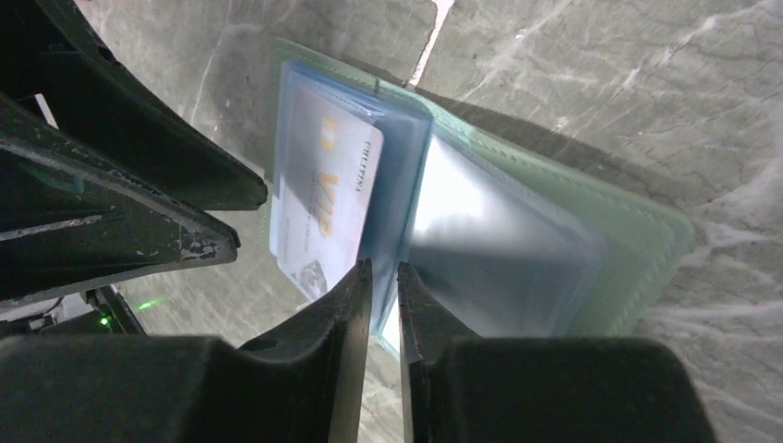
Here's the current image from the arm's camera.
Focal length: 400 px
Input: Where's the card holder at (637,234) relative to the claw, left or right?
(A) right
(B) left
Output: (A)
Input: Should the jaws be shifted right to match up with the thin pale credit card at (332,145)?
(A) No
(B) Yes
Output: (A)
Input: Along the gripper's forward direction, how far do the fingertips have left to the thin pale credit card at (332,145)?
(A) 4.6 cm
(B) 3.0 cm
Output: (B)
